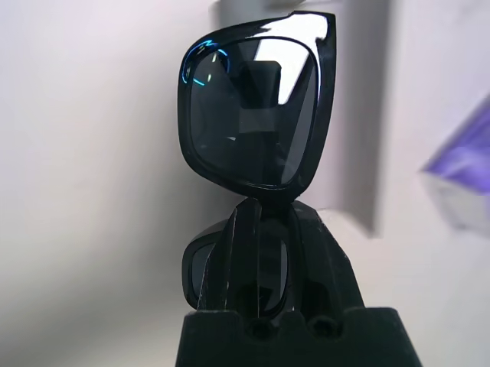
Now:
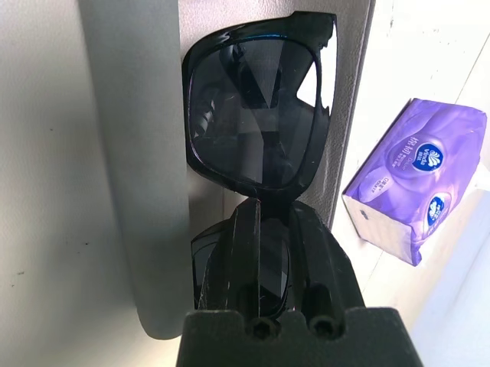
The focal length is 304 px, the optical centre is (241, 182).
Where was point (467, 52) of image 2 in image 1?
out of view
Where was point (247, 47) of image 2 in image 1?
moved
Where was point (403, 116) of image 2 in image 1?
out of view
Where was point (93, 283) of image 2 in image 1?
[218, 197]
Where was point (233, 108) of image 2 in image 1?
moved
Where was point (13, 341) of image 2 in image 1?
[177, 221]
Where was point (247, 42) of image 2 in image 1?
moved
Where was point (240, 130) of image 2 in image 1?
moved
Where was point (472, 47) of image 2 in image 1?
out of view
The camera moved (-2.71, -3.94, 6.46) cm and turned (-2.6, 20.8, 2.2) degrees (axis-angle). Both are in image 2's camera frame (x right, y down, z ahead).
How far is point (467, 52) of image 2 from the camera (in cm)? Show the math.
Same point in image 1: out of view, so can't triangulate
Depth ≈ 33.7 cm
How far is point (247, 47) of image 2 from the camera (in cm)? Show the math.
Same point in image 1: it moved, so can't triangulate
Depth ≈ 10.2 cm
